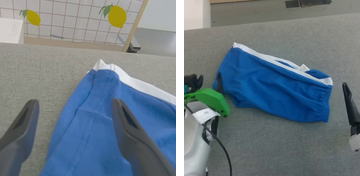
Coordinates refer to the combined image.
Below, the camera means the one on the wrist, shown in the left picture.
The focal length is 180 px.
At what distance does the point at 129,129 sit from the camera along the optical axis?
84mm

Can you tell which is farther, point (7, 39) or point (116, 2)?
point (116, 2)

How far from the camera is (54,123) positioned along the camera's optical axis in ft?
0.558

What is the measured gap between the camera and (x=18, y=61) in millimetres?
227

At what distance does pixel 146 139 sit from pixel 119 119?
0.054 feet

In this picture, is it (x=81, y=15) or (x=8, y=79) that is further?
(x=81, y=15)

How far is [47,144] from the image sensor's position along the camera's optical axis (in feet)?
0.504

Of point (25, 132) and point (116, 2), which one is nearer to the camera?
point (25, 132)

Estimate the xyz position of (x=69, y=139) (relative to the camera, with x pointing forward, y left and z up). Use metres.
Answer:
(0.147, 0.015, -0.042)

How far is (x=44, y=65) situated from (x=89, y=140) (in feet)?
0.399

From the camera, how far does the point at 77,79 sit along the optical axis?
0.224 meters

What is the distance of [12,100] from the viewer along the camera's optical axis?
0.177 metres

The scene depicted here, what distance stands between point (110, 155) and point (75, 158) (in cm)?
2.9

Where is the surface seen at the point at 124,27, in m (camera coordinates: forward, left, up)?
(0.783, -0.146, 0.251)

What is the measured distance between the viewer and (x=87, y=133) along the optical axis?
154 mm

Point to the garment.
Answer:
(165,151)

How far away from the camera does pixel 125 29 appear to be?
0.792m

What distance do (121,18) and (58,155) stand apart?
71.5cm
